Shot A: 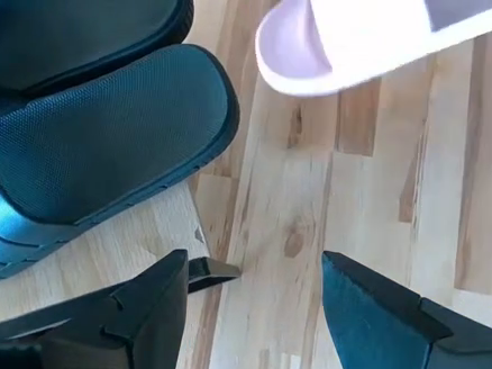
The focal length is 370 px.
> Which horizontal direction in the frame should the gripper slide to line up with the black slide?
left
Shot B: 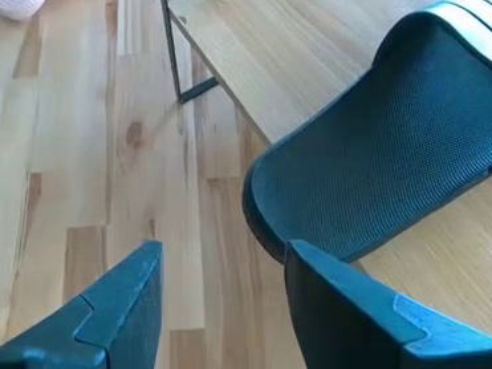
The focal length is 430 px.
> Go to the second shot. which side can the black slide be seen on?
right
